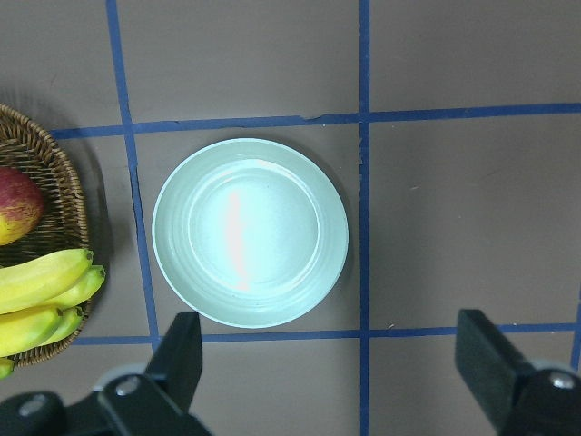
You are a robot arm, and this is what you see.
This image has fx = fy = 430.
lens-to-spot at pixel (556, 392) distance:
4in
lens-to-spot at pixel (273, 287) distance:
18in
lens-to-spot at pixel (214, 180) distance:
17in
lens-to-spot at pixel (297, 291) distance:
18in
